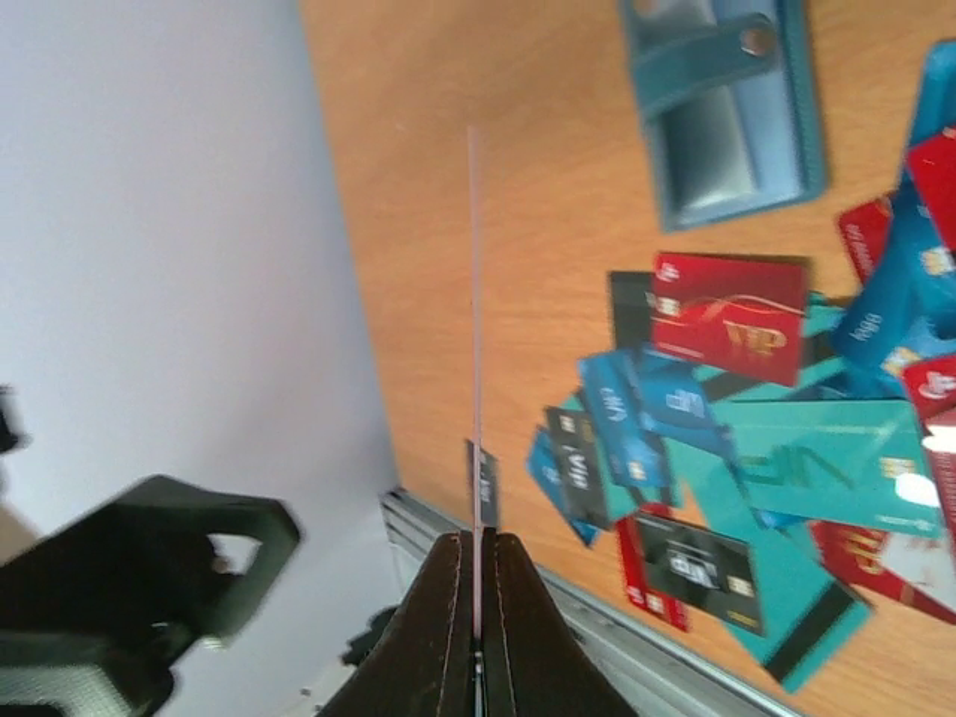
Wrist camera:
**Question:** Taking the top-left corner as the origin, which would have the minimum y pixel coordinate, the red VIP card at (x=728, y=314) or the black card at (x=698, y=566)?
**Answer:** The red VIP card

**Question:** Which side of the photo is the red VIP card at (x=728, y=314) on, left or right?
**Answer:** Right

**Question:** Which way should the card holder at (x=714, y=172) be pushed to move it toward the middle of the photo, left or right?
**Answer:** Left

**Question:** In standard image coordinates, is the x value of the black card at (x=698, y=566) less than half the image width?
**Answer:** No

